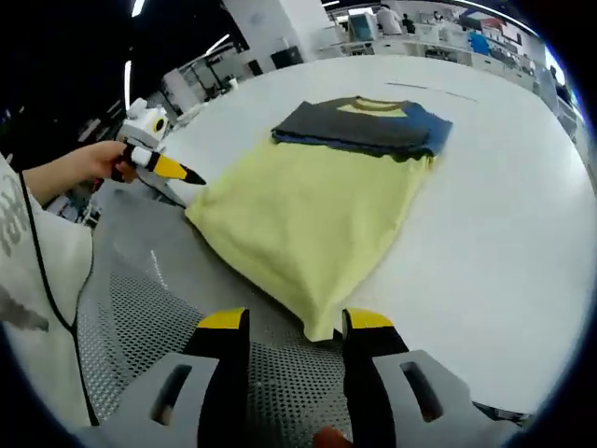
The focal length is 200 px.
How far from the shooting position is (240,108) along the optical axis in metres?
0.693

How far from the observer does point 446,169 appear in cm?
19.2

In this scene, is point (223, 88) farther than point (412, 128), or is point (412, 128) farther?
point (223, 88)

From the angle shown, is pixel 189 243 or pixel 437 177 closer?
pixel 437 177

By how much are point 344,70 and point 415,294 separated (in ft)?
2.708

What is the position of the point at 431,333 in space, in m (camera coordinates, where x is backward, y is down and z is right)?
(-0.111, 0.087, 0.109)

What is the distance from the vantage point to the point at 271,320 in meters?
0.174

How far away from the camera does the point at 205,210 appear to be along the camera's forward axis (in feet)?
1.044

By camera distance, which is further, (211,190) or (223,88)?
(223,88)

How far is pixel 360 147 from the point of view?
0.853 feet

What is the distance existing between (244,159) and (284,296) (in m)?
0.286

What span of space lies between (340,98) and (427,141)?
11.15 inches

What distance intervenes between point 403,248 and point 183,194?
44.1 centimetres

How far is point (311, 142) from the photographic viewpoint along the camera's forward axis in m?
0.314

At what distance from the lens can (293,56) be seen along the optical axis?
197.4cm

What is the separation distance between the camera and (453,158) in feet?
0.644

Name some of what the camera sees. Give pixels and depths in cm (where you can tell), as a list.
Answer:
- garment (317,210): 21.9 cm
- white sleeve (37,271)

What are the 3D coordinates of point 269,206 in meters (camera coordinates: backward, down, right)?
(-0.255, -0.024, -0.033)
